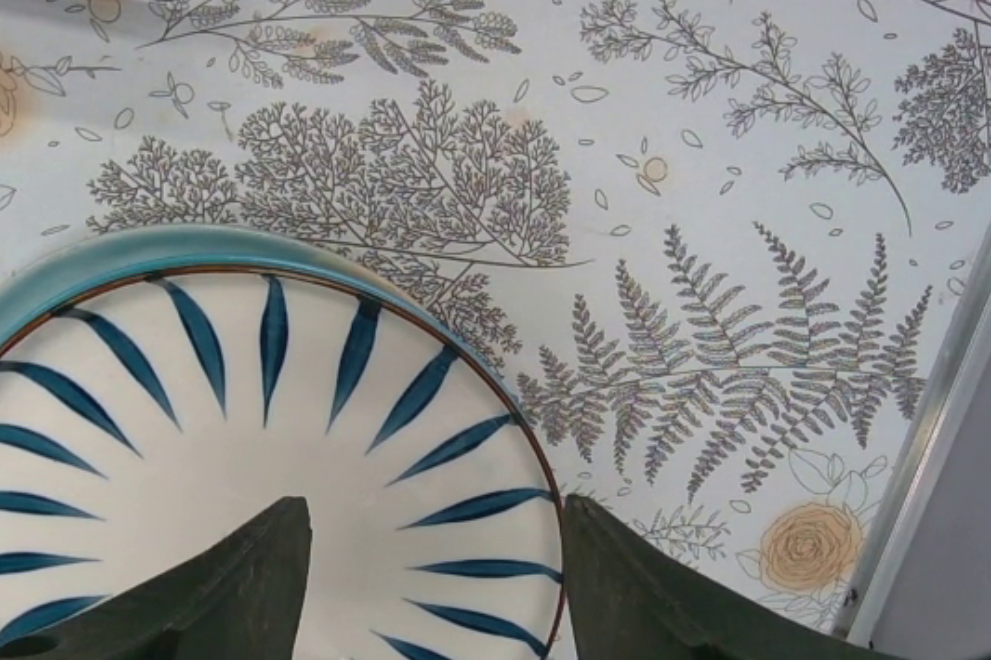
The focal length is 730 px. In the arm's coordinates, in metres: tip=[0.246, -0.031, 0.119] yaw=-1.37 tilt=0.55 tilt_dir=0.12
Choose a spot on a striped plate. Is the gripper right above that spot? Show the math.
Striped plate: at (173, 400)
Where the gripper would land: (424, 399)
Gap right in the image ~ -0.077 m
Gap up in the image ~ 0.000 m
Image right, in the arm's axes = (cos(yaw), sin(yaw)) = (cos(-1.37), sin(-1.37)) = (0.199, -0.980)
Image up, in the arm's axes = (-sin(yaw), cos(yaw)) = (0.980, 0.199)
Move = gap right * image right + gap up * image up = -0.077 * (0.199, -0.980) + 0.000 * (0.980, 0.199) = (-0.015, 0.075) m
Goal = tip + move = (0.246, -0.031) + (-0.015, 0.075) = (0.231, 0.044) m
Length of the move = sqrt((-0.015)**2 + 0.075**2) = 0.076 m
Lined up (within 0.02 m)? 0.076 >= 0.02, so no
